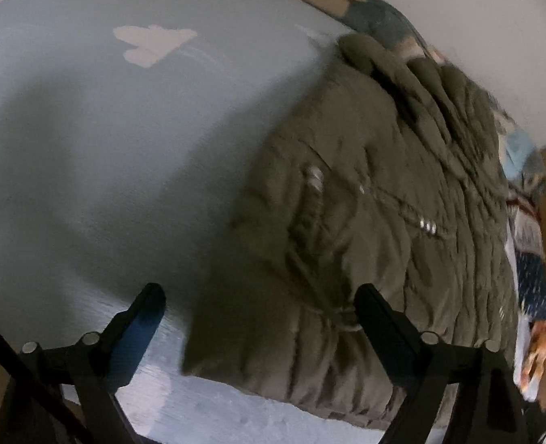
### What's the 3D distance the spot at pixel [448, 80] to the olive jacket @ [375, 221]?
Straight line: 0.362 metres.

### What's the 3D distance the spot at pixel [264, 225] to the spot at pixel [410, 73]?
Straight line: 0.322 metres.

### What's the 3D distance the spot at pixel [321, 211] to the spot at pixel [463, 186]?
Straight line: 0.299 metres.

